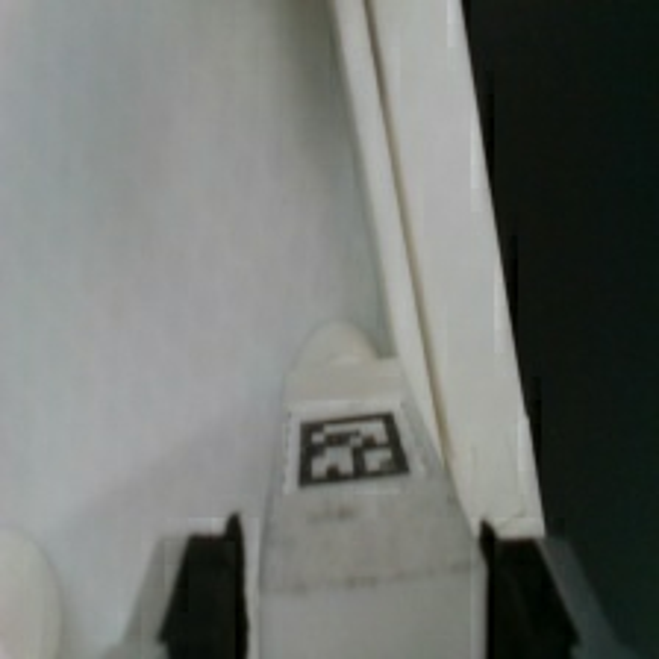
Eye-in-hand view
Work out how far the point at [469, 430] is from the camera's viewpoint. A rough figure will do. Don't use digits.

Five inches

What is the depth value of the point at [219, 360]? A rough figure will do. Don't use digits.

Six inches

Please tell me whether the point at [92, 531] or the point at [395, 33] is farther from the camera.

The point at [92, 531]

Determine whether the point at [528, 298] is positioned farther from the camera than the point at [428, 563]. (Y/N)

Y

